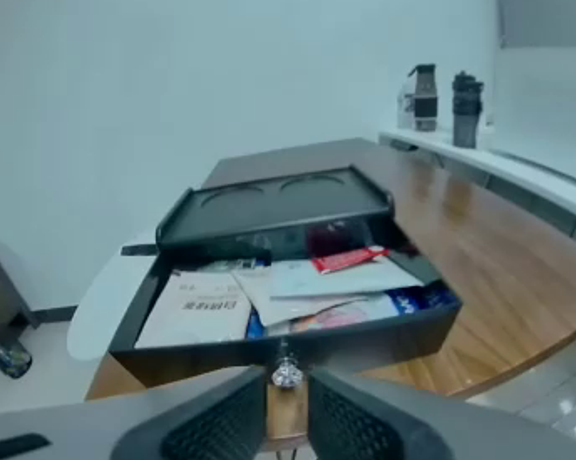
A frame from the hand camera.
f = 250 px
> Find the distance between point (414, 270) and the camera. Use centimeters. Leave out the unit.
19.5
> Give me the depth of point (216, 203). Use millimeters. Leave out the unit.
312
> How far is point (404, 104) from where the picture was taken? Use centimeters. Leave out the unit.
92.8
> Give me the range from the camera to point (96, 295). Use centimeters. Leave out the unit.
73.6
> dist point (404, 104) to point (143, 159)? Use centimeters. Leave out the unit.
108.9
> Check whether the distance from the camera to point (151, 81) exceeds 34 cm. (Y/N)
Y.
